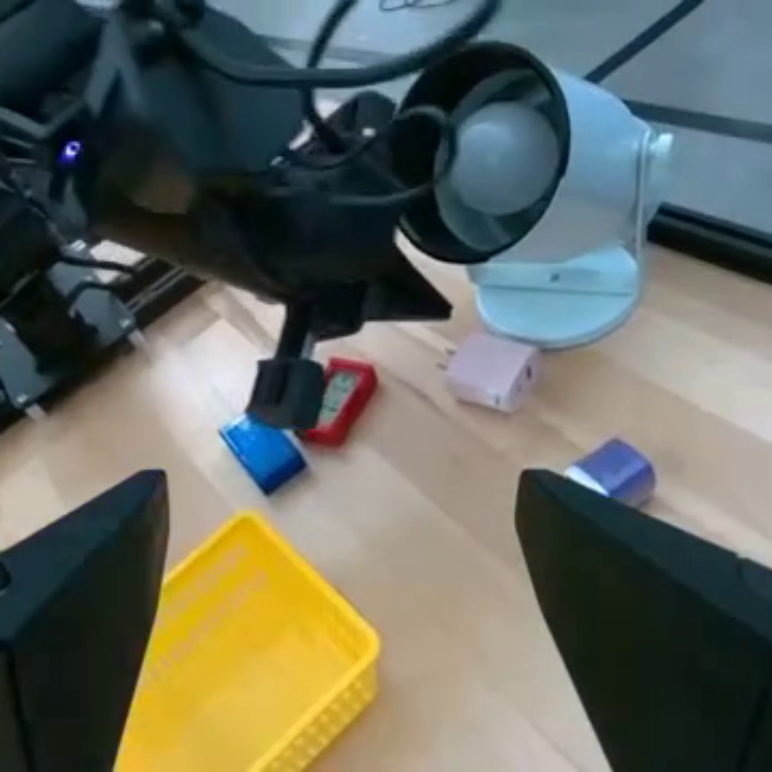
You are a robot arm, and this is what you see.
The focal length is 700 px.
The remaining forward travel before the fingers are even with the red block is 13.3 inches.
